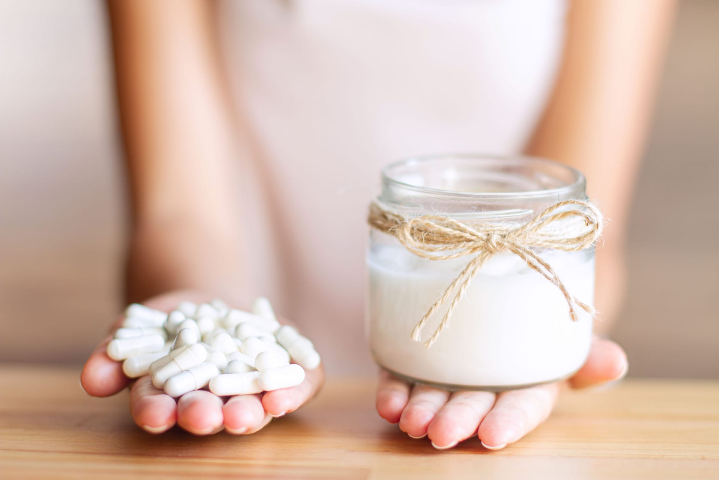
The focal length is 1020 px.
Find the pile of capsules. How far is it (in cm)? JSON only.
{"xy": [212, 348], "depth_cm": 37.3}
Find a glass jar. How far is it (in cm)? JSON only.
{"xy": [500, 291], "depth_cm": 36.4}
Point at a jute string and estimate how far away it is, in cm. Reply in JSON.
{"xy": [488, 243], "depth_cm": 35.6}
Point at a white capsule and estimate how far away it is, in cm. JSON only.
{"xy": [134, 346], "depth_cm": 37.7}
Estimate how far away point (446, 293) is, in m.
0.360
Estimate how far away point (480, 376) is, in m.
0.372
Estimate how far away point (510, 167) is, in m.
0.430
